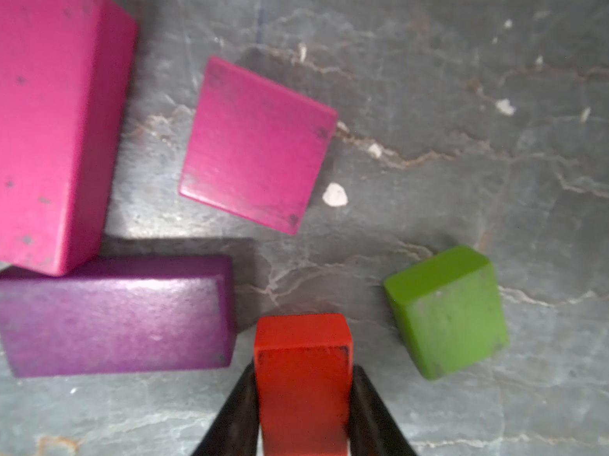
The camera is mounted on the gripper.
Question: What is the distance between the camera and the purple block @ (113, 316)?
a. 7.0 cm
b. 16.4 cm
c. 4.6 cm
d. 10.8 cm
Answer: a

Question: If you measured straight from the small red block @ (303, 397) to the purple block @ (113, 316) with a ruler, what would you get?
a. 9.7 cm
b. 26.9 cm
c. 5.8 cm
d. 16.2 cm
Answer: c

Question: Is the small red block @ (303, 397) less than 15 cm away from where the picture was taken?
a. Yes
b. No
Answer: a

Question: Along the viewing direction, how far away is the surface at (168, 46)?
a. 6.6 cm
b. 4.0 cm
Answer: a

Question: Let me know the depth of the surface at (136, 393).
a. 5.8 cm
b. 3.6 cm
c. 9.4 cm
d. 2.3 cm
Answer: c

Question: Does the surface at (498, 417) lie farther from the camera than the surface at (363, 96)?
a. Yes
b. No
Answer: a

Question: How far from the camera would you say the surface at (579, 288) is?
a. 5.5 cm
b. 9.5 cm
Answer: b

